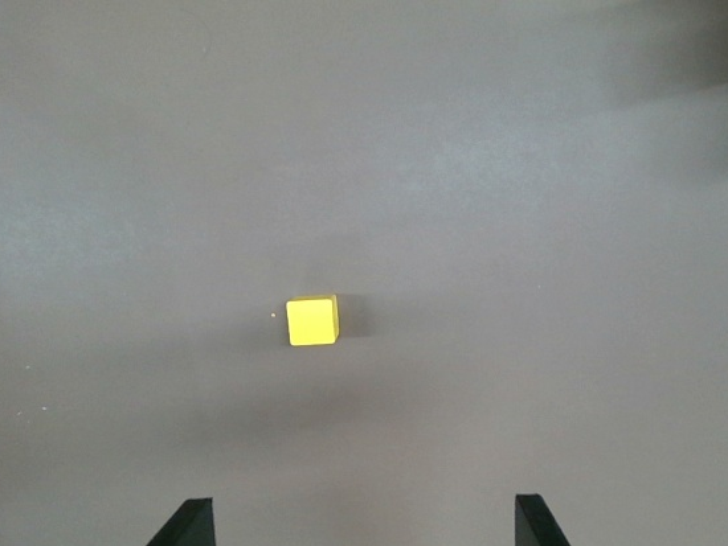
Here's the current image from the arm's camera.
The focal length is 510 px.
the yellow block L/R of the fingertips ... left
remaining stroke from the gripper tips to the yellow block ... 39 cm
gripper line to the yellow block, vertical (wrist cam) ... up 2 cm
